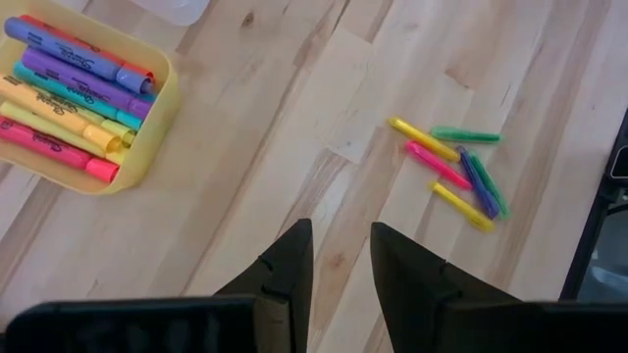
What's the depth to the spot at [16, 57]? Report lengths in centimeters. Just the number.
29

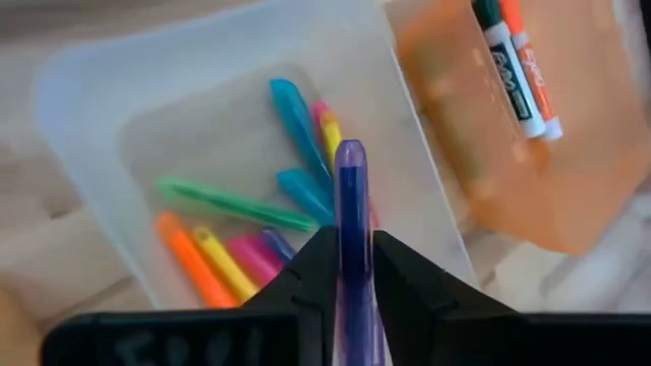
What's the depth to the spot at [122, 74]? Report lengths in centimeters. Just the number.
15

